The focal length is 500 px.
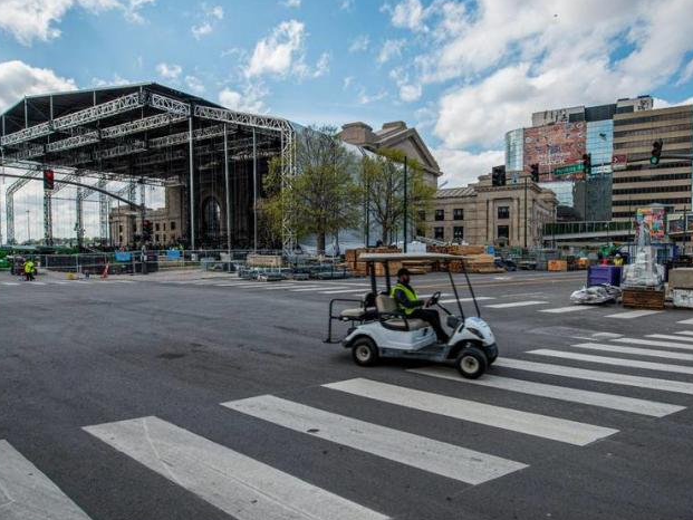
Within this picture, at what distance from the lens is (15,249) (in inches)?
2237

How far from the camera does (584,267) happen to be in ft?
155

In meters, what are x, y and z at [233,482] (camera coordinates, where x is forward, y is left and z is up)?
(3.87, 0.85, -1.71)

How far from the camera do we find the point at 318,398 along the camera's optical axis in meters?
6.07

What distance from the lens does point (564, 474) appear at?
3892 millimetres

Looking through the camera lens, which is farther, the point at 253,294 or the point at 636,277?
the point at 253,294

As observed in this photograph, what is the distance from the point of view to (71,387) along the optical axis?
6.70m

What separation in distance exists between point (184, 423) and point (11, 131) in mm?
70229

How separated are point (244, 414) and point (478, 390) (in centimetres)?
294

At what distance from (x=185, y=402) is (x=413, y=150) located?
75.3 m

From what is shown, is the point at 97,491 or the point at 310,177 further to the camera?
the point at 310,177

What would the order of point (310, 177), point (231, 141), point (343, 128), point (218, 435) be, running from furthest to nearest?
point (343, 128)
point (231, 141)
point (310, 177)
point (218, 435)

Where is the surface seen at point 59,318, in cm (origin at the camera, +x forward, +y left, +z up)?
(1333, 728, -151)

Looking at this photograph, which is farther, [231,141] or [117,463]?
[231,141]

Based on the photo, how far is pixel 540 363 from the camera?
7.85m

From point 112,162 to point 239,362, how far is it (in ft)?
238

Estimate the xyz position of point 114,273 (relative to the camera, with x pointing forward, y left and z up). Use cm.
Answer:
(3800, 1689, -105)

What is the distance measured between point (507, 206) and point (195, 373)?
7665 centimetres

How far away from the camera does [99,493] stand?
375 cm

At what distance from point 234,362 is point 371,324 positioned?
89.7 inches

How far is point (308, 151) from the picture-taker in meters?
46.4

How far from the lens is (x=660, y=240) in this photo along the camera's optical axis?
2234 centimetres

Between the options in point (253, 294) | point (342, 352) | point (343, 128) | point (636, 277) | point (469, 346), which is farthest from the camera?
point (343, 128)
